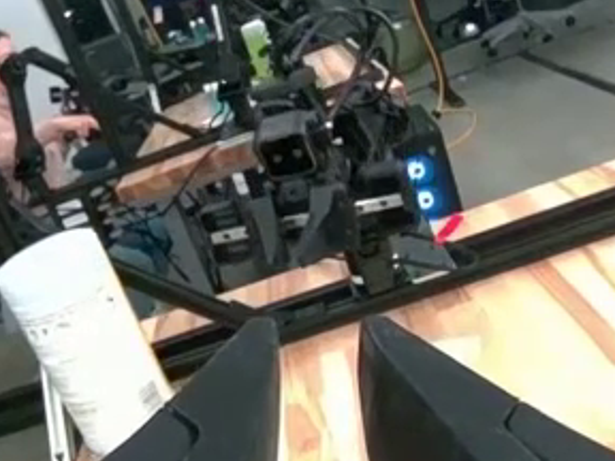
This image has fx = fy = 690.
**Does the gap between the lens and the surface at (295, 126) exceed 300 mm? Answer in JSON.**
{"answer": true}

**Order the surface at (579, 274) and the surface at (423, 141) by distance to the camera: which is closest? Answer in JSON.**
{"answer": "surface at (579, 274)"}

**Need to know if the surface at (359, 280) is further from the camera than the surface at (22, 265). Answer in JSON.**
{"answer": true}

